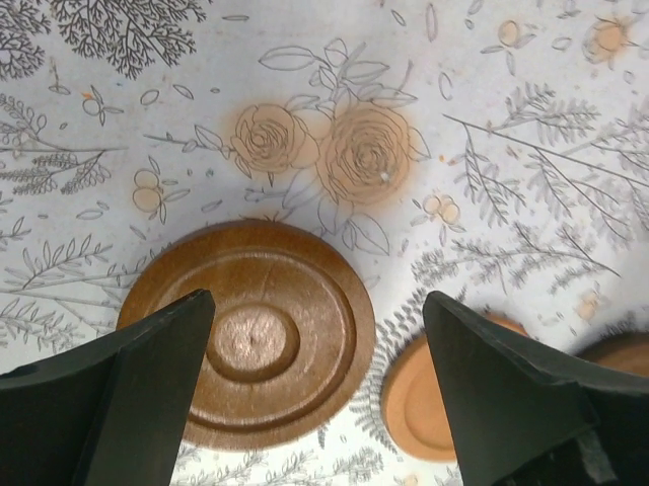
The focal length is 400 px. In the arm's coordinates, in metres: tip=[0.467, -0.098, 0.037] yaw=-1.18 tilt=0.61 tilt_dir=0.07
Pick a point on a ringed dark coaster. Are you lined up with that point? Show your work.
Ringed dark coaster: at (287, 358)
Spot straight below the gripper: (308, 280)
Gap right in the picture: about -0.010 m
Gap up in the picture: about -0.039 m
Picture right, in the arm's axes = (cos(yaw), sin(yaw)) = (cos(-1.18), sin(-1.18)) = (0.381, -0.925)
Picture up, in the arm's axes = (-sin(yaw), cos(yaw)) = (0.925, 0.381)
Move = gap right * picture right + gap up * picture up = -0.010 * (0.381, -0.925) + (-0.039) * (0.925, 0.381) = (-0.040, -0.006) m
Goal = tip + move = (0.467, -0.098) + (-0.040, -0.006) = (0.427, -0.104) m
Distance to move = sqrt((-0.040)^2 + (-0.006)^2) = 0.040 m
Lined up (within 0.02 m)? 0.040 >= 0.02, so no
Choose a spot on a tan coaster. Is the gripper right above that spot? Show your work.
Tan coaster: at (413, 410)
Spot straight below the gripper: (308, 280)
Gap right in the picture: about 0.054 m
Gap up in the picture: about -0.079 m
Picture right, in the arm's axes = (cos(yaw), sin(yaw)) = (cos(-1.18), sin(-1.18)) = (0.381, -0.925)
Picture up, in the arm's axes = (-sin(yaw), cos(yaw)) = (0.925, 0.381)
Move = gap right * picture right + gap up * picture up = 0.054 * (0.381, -0.925) + (-0.079) * (0.925, 0.381) = (-0.053, -0.080) m
Goal = tip + move = (0.467, -0.098) + (-0.053, -0.080) = (0.414, -0.178) m
Distance to move = sqrt((-0.053)^2 + (-0.080)^2) = 0.096 m
Lined up (within 0.02 m)? 0.096 >= 0.02, so no
